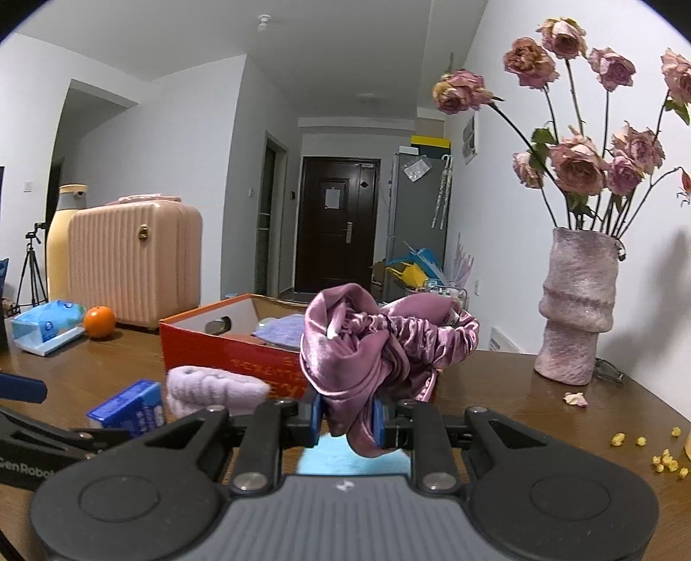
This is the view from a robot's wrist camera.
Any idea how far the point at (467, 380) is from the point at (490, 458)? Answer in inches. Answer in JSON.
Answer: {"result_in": 16.1}
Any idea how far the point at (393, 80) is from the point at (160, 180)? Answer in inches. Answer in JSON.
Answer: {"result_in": 105.5}
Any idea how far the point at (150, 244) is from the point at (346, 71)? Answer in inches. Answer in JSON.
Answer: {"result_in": 131.0}
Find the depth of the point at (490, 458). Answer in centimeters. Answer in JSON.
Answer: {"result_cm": 6.3}
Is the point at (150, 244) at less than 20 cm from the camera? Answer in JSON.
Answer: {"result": false}
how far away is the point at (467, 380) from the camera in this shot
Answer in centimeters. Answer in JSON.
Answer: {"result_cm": 43.9}
